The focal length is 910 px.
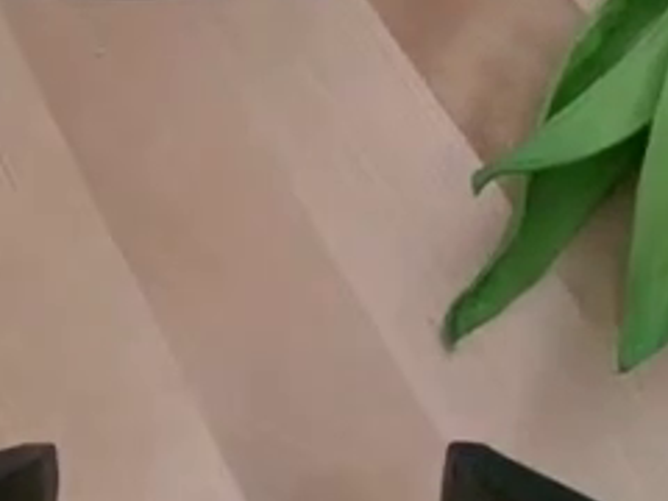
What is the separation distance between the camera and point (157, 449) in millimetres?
210

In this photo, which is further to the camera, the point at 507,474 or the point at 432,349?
the point at 432,349

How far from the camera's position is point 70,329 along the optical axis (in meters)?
0.220

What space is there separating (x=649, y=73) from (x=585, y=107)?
17 millimetres

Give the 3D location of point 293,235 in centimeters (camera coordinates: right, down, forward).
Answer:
(-1.1, -0.4, 23.6)

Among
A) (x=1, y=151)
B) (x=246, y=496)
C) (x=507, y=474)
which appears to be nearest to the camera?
(x=507, y=474)

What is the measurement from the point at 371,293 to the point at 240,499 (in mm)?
61

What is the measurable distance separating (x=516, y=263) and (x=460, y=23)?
0.074m

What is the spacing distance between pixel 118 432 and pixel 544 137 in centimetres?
11.8

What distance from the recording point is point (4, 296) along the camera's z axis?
22.2 cm

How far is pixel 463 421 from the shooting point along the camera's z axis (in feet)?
0.721

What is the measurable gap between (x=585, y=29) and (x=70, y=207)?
0.137 m

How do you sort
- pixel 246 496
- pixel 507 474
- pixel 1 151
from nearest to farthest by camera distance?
1. pixel 507 474
2. pixel 246 496
3. pixel 1 151

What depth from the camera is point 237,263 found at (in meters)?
0.232

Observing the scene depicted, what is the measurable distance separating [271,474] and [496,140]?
107 millimetres

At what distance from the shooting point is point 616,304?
0.772 ft

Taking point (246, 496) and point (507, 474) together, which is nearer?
point (507, 474)

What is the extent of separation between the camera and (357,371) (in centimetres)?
22.3

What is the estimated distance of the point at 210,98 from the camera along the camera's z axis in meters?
0.252

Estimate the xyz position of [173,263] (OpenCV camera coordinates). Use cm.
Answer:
(-4.1, 0.3, 23.0)

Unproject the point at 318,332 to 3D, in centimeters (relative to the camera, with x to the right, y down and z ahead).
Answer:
(-0.4, 2.0, 22.6)

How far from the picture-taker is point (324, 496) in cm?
20.9

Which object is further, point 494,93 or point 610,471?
point 494,93
